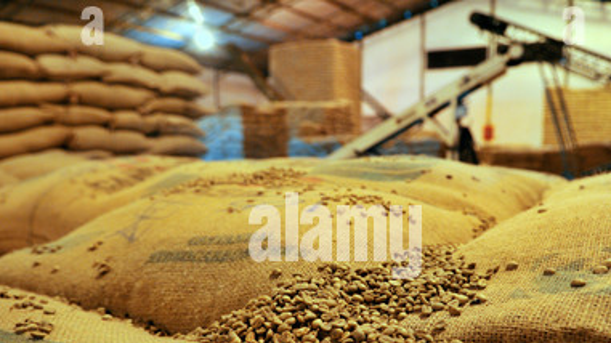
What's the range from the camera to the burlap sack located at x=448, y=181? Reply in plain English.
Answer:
The estimated depth of the burlap sack located at x=448, y=181 from the camera is 1.75 m.
